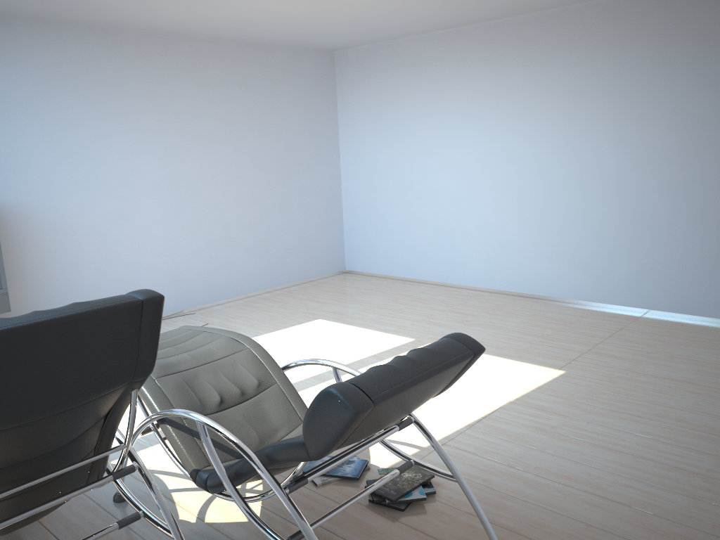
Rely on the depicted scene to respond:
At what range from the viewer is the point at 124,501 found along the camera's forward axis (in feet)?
10.2

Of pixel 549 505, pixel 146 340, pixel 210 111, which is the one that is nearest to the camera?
pixel 146 340

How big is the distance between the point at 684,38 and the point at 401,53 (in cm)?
311

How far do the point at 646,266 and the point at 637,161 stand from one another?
3.28 feet

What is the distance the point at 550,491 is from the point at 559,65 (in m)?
4.52

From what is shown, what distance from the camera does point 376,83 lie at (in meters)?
7.73

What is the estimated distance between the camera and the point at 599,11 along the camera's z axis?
582 centimetres

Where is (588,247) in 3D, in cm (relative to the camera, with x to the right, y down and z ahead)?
(230, -22, 628)

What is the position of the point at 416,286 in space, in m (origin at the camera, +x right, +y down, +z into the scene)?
(0.69, 0.20, 7.60)

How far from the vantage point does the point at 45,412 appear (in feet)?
6.25

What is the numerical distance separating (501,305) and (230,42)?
413 cm

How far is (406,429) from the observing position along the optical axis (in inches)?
149

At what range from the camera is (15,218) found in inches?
215

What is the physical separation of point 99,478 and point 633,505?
2367 millimetres

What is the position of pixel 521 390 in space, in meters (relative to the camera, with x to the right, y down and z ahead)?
(1.11, 0.83, 4.28)

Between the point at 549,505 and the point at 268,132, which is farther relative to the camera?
the point at 268,132

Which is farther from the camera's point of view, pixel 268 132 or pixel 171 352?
pixel 268 132

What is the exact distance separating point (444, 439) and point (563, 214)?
356 centimetres

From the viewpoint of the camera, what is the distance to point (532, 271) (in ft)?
22.1

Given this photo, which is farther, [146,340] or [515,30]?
[515,30]

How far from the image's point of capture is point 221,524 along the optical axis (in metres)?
2.88

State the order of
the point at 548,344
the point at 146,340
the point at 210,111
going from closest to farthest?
the point at 146,340 → the point at 548,344 → the point at 210,111

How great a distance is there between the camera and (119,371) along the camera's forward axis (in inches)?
80.6
